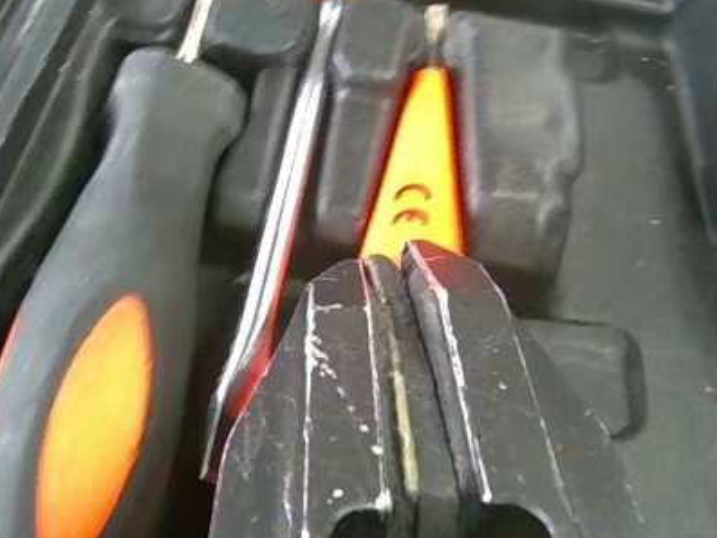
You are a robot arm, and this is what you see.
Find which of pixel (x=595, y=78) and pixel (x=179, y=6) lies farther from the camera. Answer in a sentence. Pixel (x=595, y=78) is farther.
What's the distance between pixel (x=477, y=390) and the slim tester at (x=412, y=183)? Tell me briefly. Roughly 48 millimetres.
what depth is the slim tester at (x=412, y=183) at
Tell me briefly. Approximately 110 millimetres.
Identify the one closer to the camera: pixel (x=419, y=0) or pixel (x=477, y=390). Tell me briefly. Closer: pixel (x=477, y=390)
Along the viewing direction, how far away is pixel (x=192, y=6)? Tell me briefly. Roughly 121 millimetres.
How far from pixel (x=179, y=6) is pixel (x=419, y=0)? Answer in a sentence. My estimate is 52 millimetres.
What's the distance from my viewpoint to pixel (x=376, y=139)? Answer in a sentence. Its depth is about 113 millimetres.
